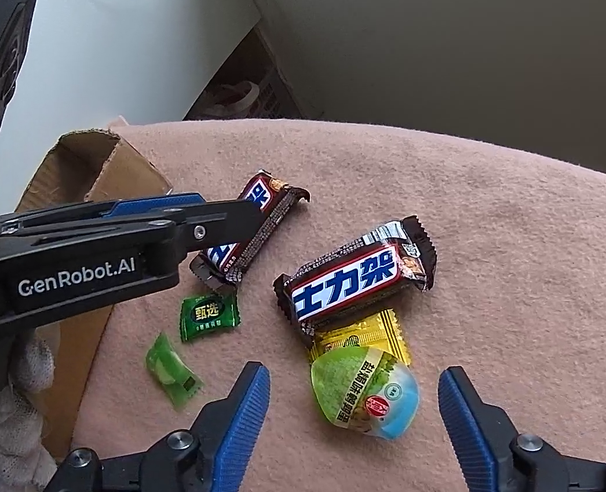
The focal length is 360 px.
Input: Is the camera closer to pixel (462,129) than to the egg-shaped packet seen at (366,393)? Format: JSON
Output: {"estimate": false}
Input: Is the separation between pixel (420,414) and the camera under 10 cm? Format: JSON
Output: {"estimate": false}
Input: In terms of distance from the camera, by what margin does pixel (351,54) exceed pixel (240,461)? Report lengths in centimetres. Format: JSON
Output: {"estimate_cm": 57.1}
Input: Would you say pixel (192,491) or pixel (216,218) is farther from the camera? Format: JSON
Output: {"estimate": "pixel (216,218)"}
